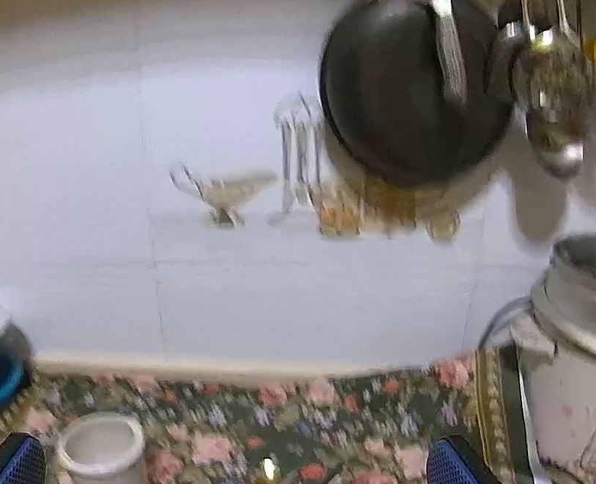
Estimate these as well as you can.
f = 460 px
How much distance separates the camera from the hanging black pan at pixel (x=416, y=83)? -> 45.3 cm
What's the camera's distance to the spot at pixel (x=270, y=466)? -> 49.3 cm
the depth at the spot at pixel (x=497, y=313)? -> 62.1 cm
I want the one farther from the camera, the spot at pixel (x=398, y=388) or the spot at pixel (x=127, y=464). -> The spot at pixel (x=398, y=388)
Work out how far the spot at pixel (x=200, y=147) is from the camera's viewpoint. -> 55.1 cm
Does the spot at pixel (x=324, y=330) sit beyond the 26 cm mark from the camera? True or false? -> True
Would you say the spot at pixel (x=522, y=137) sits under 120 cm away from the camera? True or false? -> True
